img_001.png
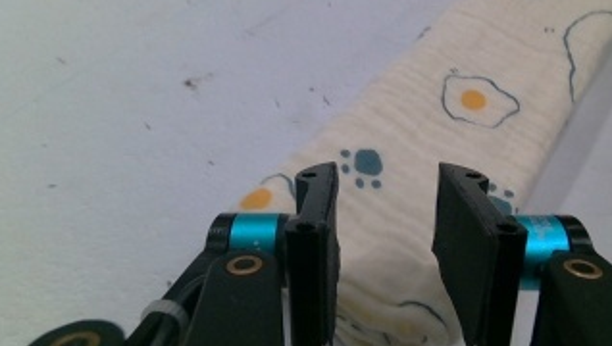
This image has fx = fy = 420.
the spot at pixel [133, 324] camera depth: 13.0 centimeters
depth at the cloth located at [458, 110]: 15.3 centimeters
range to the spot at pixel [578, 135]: 17.2 centimeters
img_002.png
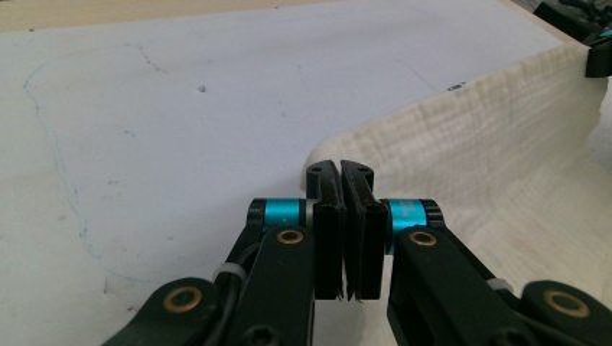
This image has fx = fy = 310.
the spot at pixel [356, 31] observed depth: 32.5 centimeters
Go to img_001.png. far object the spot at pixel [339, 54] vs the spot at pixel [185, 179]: the spot at pixel [339, 54]
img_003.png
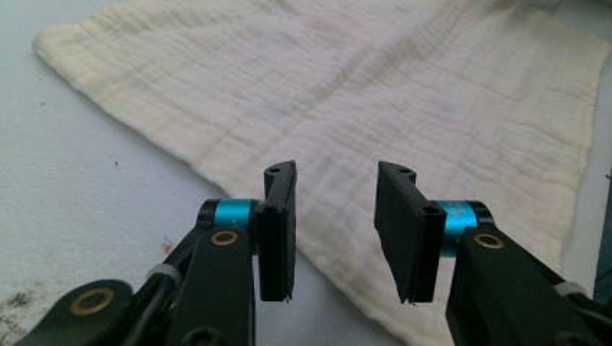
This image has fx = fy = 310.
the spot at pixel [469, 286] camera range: 6.4 centimeters
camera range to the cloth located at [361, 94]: 18.9 centimeters
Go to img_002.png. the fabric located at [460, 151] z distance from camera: 19.3 centimeters
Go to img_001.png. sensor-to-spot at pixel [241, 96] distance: 18.2 centimeters
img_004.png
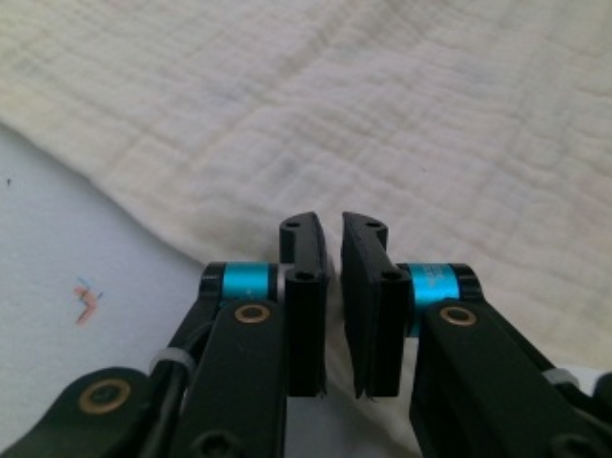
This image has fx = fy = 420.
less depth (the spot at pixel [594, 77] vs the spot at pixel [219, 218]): the spot at pixel [219, 218]
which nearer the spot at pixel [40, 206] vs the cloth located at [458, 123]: the spot at pixel [40, 206]
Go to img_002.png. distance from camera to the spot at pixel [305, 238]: 7.2 centimeters
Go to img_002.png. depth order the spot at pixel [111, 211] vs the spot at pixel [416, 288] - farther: the spot at pixel [111, 211]
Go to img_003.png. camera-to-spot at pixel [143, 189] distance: 13.9 centimeters
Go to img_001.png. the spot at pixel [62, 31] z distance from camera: 20.4 centimeters
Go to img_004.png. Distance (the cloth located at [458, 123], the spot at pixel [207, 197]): 9.5 centimeters
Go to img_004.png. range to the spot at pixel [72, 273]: 11.9 centimeters
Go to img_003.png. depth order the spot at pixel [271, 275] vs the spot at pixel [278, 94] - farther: the spot at pixel [278, 94]
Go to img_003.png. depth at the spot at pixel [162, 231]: 12.9 centimeters
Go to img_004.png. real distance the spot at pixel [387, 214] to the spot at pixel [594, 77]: 12.1 centimeters
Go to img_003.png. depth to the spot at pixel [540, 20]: 26.5 centimeters
